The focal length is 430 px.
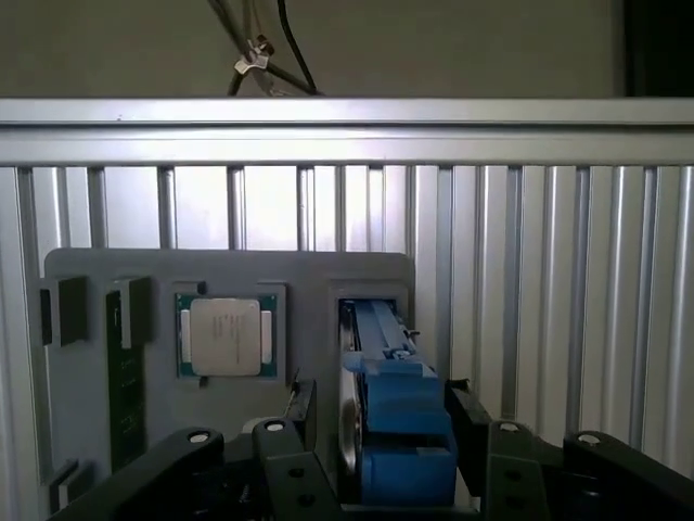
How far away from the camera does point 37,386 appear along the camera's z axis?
246 mm

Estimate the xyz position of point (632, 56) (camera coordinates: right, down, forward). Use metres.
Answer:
(0.696, -0.510, 1.033)

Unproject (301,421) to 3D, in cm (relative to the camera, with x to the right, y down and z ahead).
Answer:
(-1.2, 4.3, 11.8)

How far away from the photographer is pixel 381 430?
0.356ft

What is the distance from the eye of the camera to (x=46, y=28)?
40.95 inches

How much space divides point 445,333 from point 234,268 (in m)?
0.127

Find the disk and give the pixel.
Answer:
[349,421]

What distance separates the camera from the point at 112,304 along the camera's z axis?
22.2 centimetres

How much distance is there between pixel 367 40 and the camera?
105.0 cm

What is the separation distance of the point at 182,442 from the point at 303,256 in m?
0.141

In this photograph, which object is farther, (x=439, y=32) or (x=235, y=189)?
(x=439, y=32)

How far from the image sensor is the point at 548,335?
25.5cm

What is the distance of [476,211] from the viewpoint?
9.91 inches

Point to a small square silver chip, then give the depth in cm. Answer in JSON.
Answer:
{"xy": [227, 337], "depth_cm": 22.9}

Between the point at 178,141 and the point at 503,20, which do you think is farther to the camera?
the point at 503,20

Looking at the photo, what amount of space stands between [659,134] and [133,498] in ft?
1.014

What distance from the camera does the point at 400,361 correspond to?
4.88 inches

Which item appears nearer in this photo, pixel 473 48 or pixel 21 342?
pixel 21 342

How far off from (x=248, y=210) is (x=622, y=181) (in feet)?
0.730
